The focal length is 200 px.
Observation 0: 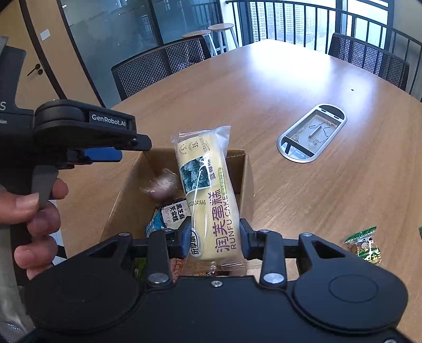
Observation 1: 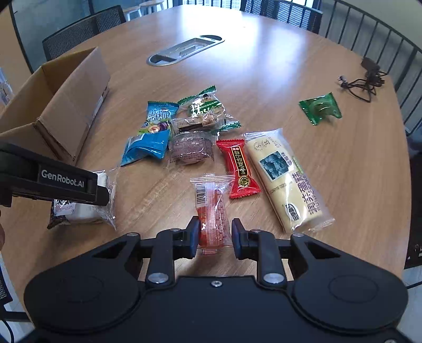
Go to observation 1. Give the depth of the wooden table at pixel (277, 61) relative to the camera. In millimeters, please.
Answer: 398 millimetres
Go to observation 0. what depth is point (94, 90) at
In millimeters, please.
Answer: 1485 millimetres
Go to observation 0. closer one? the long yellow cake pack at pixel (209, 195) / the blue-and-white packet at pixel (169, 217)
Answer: The long yellow cake pack
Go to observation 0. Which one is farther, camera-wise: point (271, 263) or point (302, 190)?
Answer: Point (302, 190)
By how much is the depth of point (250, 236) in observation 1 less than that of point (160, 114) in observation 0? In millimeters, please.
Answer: 412 millimetres
